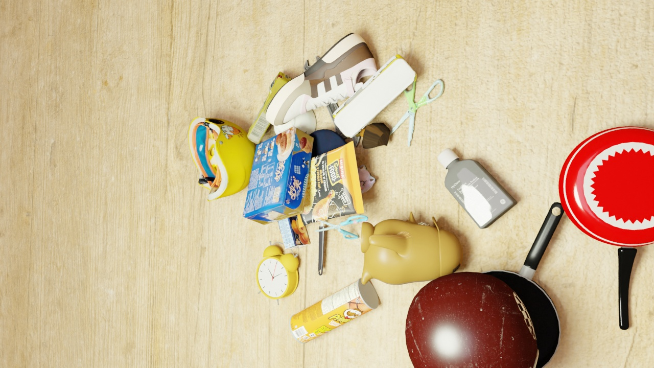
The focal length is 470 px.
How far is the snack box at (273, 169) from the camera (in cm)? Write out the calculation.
Opposite edges: (292, 127), (274, 221)
Physical size across the view ~ 23.0 cm
Size in pixels = sqrt((292 - 274)**2 + (221 - 127)**2) = 96 px
Distance = focal length * physical size / size in pixels = 470 * 23.0 / 96 = 112.6 cm
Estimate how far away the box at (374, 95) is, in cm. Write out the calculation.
Opposite edges: (338, 129), (408, 64)
Physical size across the view ~ 21.9 cm
Size in pixels = sqrt((408 - 338)**2 + (129 - 64)**2) = 96 px
Distance = focal length * physical size / size in pixels = 470 * 21.9 / 96 = 107.2 cm
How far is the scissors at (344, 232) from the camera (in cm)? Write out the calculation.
Opposite edges: (320, 228), (367, 220)
Physical size across the view ~ 10.8 cm
Size in pixels = sqrt((367 - 320)**2 + (228 - 220)**2) = 48 px
Distance = focal length * physical size / size in pixels = 470 * 10.8 / 48 = 105.8 cm
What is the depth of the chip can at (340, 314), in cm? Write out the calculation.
Opposite edges: (291, 331), (375, 289)
Physical size across the view ~ 22.2 cm
Size in pixels = sqrt((375 - 291)**2 + (331 - 289)**2) = 94 px
Distance = focal length * physical size / size in pixels = 470 * 22.2 / 94 = 111.0 cm
